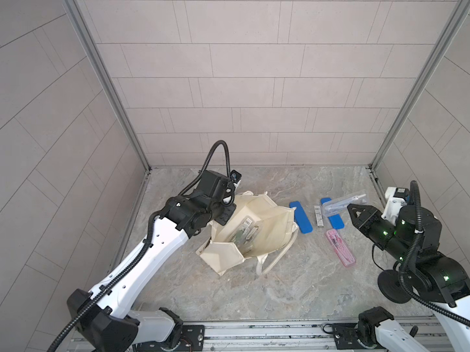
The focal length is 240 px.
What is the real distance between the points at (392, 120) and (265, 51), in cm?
63.1
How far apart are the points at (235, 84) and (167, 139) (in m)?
0.418
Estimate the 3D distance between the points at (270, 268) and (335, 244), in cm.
29.7
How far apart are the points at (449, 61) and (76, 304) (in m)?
1.180
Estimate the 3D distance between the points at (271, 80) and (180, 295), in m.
0.850
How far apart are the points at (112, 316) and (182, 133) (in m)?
0.852
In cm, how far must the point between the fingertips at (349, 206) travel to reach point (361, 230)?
11.3
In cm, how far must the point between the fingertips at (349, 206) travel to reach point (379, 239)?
12.7
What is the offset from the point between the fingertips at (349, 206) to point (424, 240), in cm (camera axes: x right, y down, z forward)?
5.2, 4.3, -20.5
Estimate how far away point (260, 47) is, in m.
0.831
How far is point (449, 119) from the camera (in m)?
0.792
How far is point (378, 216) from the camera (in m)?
0.535
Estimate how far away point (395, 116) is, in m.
1.026
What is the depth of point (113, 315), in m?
0.384
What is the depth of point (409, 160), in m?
1.001
